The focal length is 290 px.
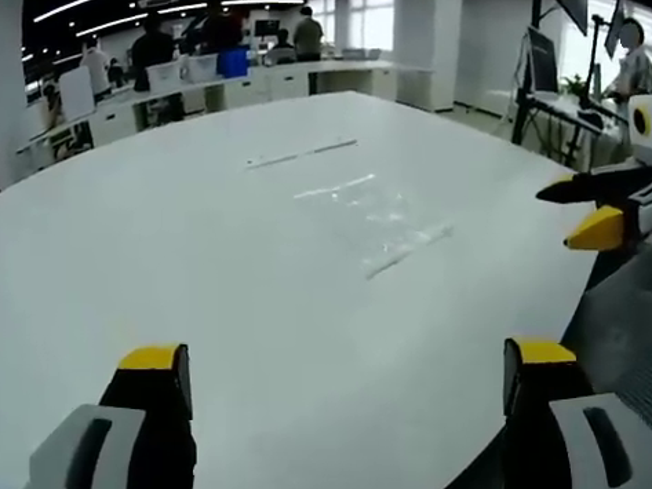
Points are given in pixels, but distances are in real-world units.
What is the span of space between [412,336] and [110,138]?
2378mm

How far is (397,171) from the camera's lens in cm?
55.0

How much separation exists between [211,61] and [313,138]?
203.1 cm

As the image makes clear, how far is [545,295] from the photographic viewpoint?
0.927 feet

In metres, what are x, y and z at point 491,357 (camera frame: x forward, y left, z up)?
(0.235, -0.157, -0.114)

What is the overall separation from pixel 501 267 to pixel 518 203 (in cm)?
20.8

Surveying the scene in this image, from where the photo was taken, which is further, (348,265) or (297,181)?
(297,181)

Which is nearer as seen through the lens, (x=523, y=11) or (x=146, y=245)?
(x=146, y=245)

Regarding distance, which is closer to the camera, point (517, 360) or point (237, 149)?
point (517, 360)

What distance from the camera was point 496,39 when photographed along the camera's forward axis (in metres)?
3.214

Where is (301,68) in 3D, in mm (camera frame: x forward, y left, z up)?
(2322, 248, 1603)

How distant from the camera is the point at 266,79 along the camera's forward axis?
218.8 cm

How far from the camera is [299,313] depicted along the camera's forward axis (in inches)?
11.58

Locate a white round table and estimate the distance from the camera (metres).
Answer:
(168,266), 0.346 metres

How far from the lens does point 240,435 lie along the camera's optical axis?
192 millimetres

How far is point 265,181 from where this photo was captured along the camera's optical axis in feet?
1.721

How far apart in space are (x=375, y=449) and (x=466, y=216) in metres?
0.364

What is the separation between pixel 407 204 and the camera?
45.3 cm
